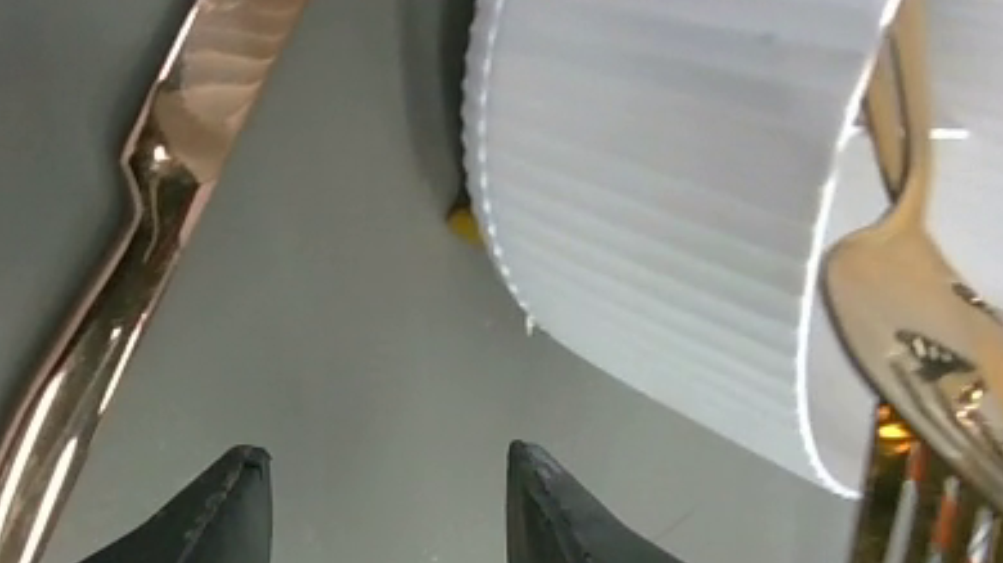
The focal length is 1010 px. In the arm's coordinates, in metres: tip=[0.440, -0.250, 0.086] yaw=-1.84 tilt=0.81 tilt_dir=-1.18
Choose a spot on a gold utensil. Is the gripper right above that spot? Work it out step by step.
Gold utensil: at (243, 16)
Where the gripper would land: (172, 332)
Error right in the picture ≈ 0.016 m
Error up in the picture ≈ 0.058 m
Picture right, in the arm's axes = (cos(yaw), sin(yaw)) = (cos(-1.84), sin(-1.84)) = (-0.266, -0.964)
Picture up, in the arm's axes = (-sin(yaw), cos(yaw)) = (0.964, -0.266)
Move = error right * picture right + error up * picture up = 0.016 * (-0.266, -0.964) + 0.058 * (0.964, -0.266) = (0.052, -0.031) m
New position = tip + move = (0.440, -0.250) + (0.052, -0.031) = (0.492, -0.281) m
Length of the move = sqrt(0.052^2 + (-0.031)^2) = 0.061 m
Lined up (within 0.02 m)? 0.061 >= 0.02, so no
